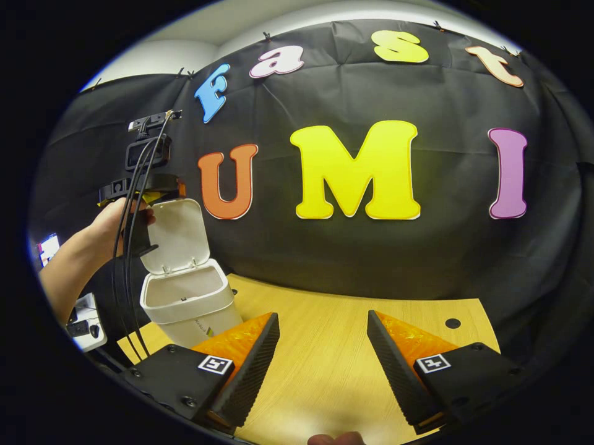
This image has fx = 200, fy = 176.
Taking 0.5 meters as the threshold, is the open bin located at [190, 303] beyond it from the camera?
no
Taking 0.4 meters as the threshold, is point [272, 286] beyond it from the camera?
yes
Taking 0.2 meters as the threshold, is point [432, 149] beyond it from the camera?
yes
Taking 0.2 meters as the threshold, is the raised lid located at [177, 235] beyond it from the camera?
yes
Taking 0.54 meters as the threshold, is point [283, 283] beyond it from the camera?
yes
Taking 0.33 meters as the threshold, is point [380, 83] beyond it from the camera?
yes
